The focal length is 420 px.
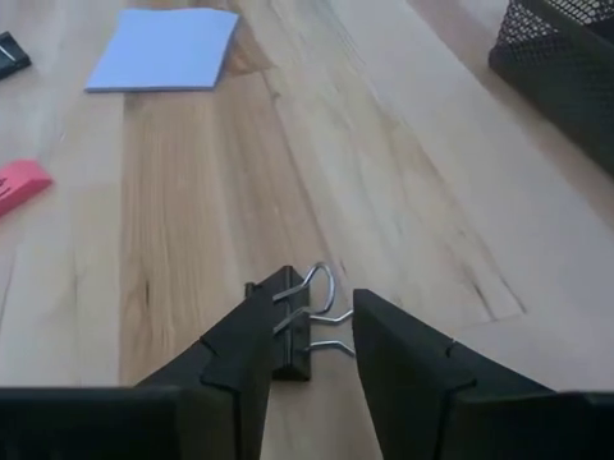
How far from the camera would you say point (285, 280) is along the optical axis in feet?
0.447

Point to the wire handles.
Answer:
(317, 297)

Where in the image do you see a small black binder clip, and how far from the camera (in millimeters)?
(297,348), 122 millimeters

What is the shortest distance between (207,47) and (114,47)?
6.0 cm

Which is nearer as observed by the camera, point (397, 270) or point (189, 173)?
point (397, 270)

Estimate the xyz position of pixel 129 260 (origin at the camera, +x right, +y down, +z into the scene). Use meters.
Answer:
(-0.068, 0.011, 0.153)

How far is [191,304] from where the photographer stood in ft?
0.463

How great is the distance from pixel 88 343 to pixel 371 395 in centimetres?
9.7

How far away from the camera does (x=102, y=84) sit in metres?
0.222

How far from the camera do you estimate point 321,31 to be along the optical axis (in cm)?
24.5

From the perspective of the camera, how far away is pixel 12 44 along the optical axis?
0.237 m

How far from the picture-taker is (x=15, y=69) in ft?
0.779

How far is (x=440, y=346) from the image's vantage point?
0.075m

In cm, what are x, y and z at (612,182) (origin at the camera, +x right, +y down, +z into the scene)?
(11.6, -1.8, 16.6)

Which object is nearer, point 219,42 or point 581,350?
point 581,350

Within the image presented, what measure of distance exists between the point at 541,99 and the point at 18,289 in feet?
0.753

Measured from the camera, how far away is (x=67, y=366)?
12.9cm

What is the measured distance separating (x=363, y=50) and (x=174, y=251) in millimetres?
154

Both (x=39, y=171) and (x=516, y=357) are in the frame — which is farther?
(x=39, y=171)
